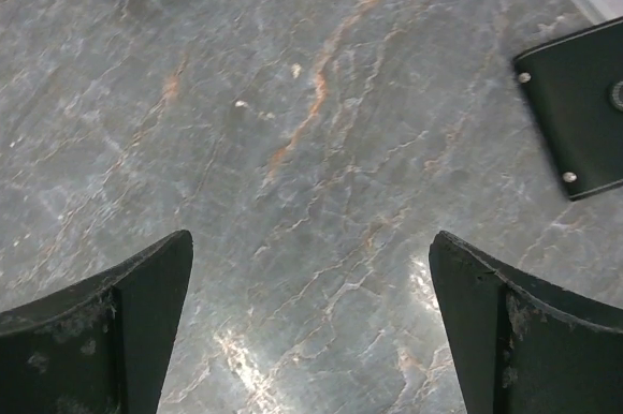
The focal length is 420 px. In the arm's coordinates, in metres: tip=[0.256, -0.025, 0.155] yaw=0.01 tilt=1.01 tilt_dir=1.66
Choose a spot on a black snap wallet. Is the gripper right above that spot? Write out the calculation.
Black snap wallet: at (590, 83)
Where the gripper would land: (337, 242)
Offset right in the image ≈ 0.168 m
Offset up in the image ≈ 0.102 m
Image right, in the arm's axes = (cos(yaw), sin(yaw)) = (cos(0.01), sin(0.01)) = (1.000, 0.010)
Image up, in the arm's axes = (-sin(yaw), cos(yaw)) = (-0.010, 1.000)
Move = offset right × image right + offset up × image up = 0.168 × (1.000, 0.010) + 0.102 × (-0.010, 1.000) = (0.167, 0.104) m
Goal = tip + move = (0.256, -0.025) + (0.167, 0.104) = (0.423, 0.079) m
Length of the move = √(0.167² + 0.104²) = 0.197 m
Lined up (within 0.02 m)? 0.197 ≥ 0.02, so no
